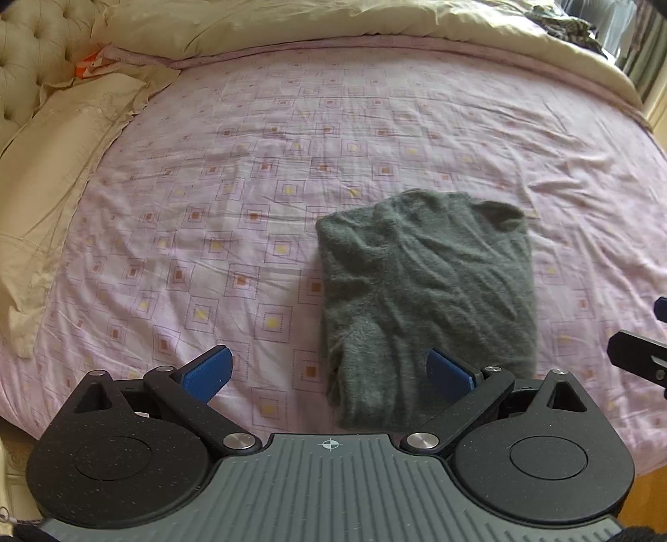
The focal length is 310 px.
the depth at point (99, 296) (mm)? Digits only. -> 329
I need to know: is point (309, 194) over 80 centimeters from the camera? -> nope
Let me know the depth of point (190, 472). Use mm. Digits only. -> 48
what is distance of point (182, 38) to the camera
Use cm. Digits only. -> 54.5
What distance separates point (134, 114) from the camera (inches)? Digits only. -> 20.8
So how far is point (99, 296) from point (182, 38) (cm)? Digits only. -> 67.3
